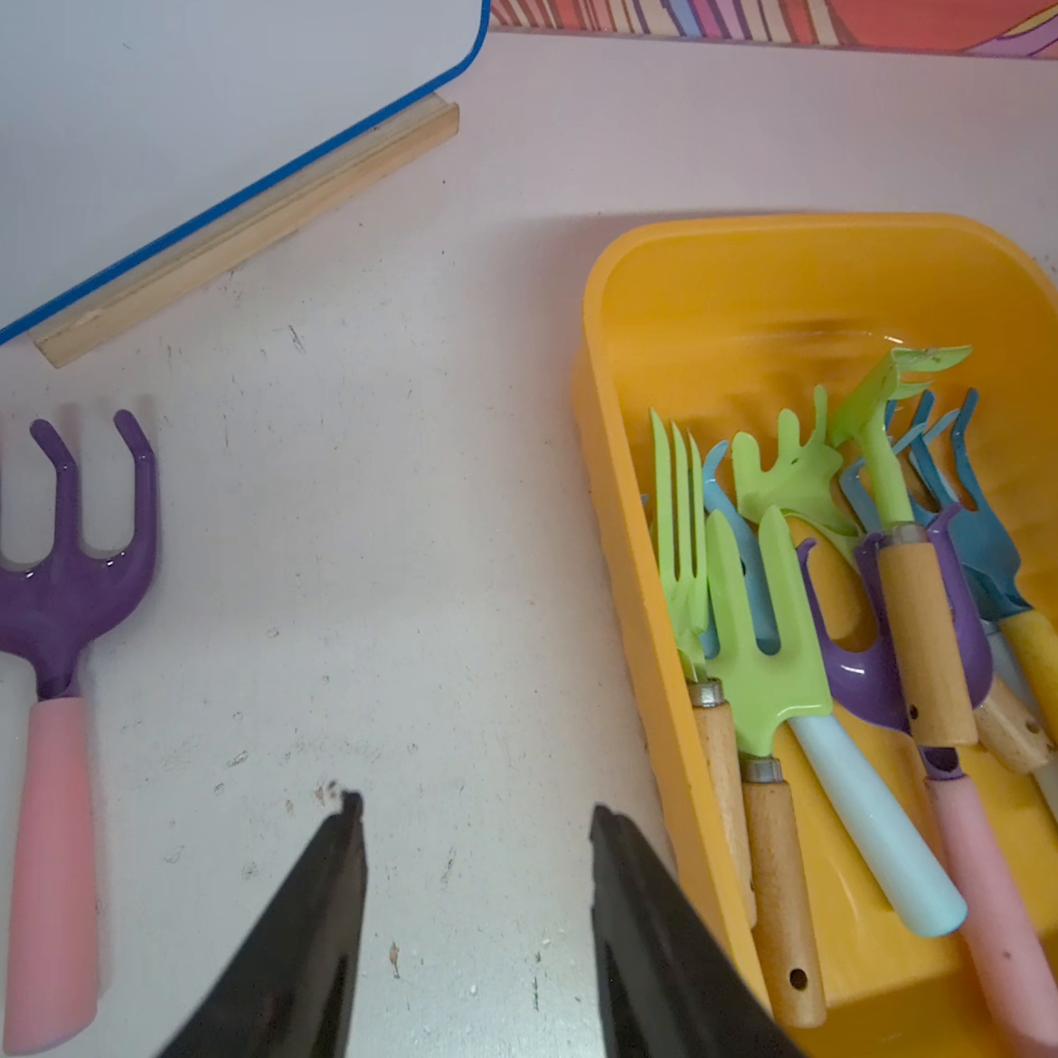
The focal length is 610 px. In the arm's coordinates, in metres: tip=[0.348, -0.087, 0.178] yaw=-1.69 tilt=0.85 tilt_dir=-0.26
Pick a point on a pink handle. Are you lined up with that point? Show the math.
Pink handle: at (51, 950)
Going straight down, the gripper lands at: (409, 796)
Offset right in the picture ≈ -0.117 m
Offset up in the picture ≈ -0.041 m
Picture right, in the arm's axes = (cos(yaw), sin(yaw)) = (cos(-1.69), sin(-1.69)) = (-0.119, -0.993)
Picture up, in the arm's axes = (-sin(yaw), cos(yaw)) = (0.993, -0.119)
Move = offset right * picture right + offset up * picture up = -0.117 * (-0.119, -0.993) + (-0.041) * (0.993, -0.119) = (-0.027, 0.121) m
New position = tip + move = (0.348, -0.087) + (-0.027, 0.121) = (0.321, 0.034) m
Length of the move = sqrt((-0.027)^2 + 0.121^2) = 0.124 m
Lined up (within 0.02 m)? 0.124 >= 0.02, so no
